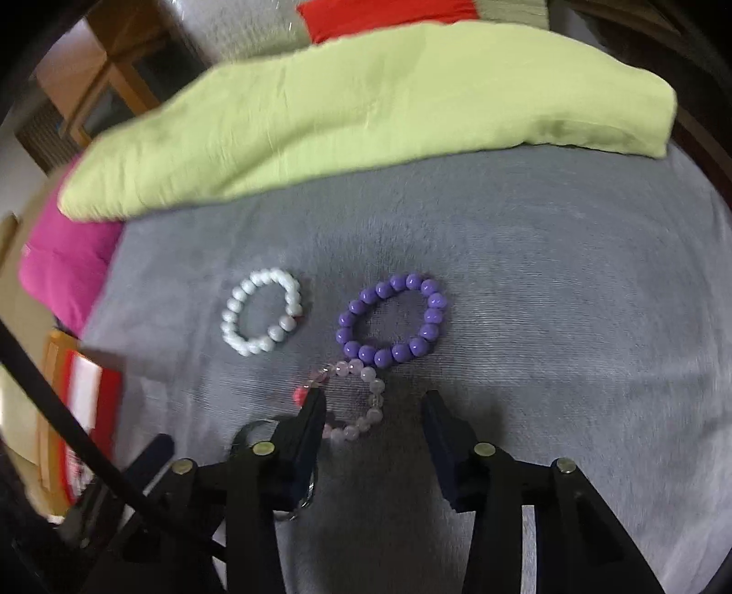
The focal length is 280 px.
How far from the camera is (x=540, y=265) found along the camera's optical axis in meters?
0.144

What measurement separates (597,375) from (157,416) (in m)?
0.320

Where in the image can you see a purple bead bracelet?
(392, 321)

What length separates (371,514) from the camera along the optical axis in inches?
4.58

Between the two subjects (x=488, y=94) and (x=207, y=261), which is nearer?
(x=488, y=94)

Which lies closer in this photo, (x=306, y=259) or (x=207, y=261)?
(x=306, y=259)

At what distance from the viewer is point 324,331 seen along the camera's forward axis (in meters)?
0.165

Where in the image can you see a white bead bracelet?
[262,312]

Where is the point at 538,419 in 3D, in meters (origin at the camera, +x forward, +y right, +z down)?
(0.114, 0.081, 0.047)

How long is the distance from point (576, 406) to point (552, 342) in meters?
0.037

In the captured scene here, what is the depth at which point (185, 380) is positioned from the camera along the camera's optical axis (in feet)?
0.614

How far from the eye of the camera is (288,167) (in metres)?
0.235

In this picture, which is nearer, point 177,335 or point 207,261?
point 177,335

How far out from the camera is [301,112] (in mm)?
199

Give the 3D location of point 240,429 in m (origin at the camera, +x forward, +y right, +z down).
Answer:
(0.155, -0.082, 0.068)

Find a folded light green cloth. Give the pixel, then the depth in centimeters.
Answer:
(366, 105), 19.8 centimeters

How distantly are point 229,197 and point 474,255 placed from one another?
268 mm

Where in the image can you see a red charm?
[300, 396]

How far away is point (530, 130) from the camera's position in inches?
6.54

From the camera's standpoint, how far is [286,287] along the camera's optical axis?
182 millimetres

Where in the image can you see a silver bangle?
(256, 432)

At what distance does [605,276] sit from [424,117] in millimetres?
187
